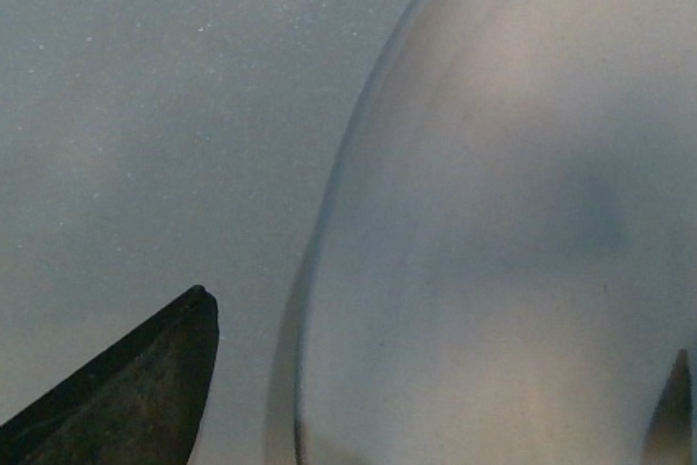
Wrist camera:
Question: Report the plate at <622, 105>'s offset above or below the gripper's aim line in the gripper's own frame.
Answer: Up: 24 millimeters

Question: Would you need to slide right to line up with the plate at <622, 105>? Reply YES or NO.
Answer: YES

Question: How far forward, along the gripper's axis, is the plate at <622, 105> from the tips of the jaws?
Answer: Approx. 27 millimeters

